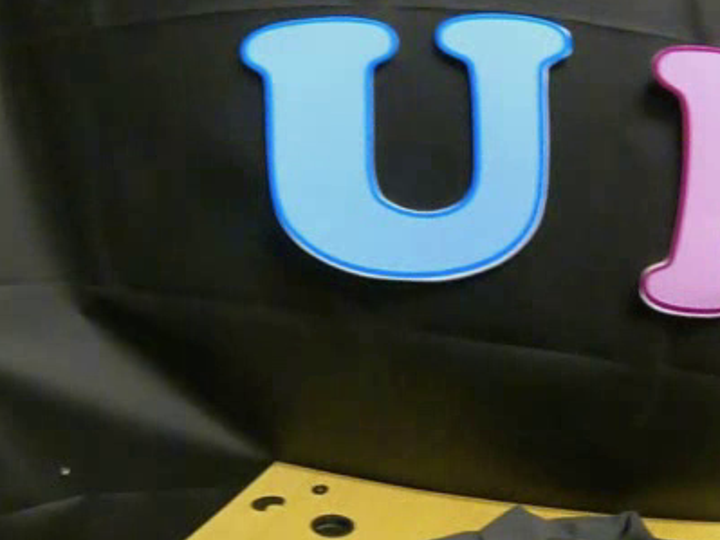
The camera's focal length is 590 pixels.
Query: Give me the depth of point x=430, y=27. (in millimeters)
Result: 551 millimetres
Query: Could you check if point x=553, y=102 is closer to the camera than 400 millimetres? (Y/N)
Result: N
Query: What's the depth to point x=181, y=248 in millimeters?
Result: 661 millimetres
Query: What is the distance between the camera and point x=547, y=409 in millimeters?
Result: 612 millimetres
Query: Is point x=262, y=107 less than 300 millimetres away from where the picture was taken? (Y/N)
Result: N
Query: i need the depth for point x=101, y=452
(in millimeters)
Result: 687 millimetres
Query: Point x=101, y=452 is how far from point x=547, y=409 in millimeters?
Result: 578 millimetres
